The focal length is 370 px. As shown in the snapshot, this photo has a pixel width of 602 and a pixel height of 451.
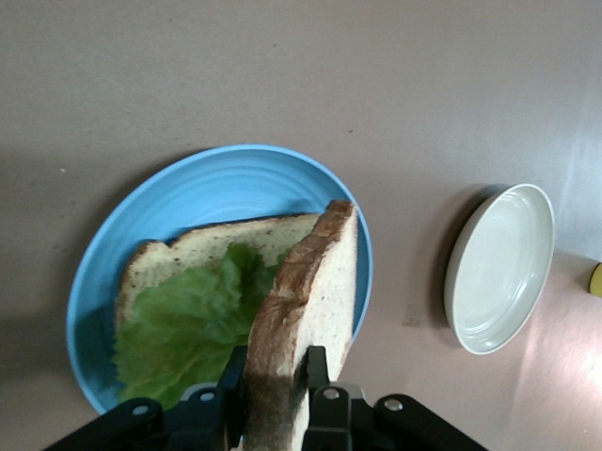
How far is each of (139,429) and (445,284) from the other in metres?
0.333

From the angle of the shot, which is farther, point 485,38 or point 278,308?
point 485,38

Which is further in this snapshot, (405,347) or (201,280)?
(405,347)

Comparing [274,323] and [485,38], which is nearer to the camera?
[274,323]

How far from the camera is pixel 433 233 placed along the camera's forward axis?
0.357m

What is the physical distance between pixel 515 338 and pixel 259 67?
506 millimetres

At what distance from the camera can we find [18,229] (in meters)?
0.178

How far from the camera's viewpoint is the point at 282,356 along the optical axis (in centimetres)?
13.1

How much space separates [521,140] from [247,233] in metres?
0.348

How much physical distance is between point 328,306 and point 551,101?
421mm

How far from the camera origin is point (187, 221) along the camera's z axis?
217 mm

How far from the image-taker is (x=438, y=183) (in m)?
0.345

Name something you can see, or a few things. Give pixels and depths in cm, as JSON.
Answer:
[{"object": "lettuce leaf", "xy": [189, 324], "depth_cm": 19.7}, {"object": "top bread slice", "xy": [310, 311], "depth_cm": 14.6}]

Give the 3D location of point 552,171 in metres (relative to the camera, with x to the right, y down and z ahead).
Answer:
(0.320, -0.075, 0.465)

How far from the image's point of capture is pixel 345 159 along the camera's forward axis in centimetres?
27.9

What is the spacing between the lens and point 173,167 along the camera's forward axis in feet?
0.609

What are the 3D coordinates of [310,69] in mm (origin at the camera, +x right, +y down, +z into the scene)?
(5, -109, 246)

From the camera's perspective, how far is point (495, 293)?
444 mm
